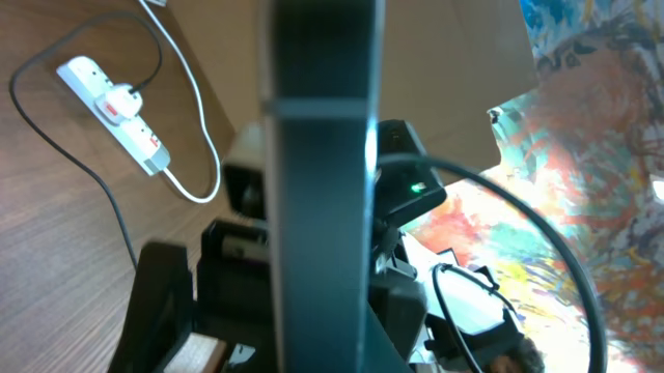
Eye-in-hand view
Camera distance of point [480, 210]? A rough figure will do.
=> 9 ft
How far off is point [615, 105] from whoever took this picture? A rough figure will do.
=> 7 ft
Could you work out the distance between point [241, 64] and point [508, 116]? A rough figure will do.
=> 7 ft
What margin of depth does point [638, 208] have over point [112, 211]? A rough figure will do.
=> 6 ft
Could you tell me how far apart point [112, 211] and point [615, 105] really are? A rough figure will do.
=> 9 ft
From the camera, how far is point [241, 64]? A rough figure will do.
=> 3 ft
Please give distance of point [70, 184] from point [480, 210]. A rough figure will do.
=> 9 ft
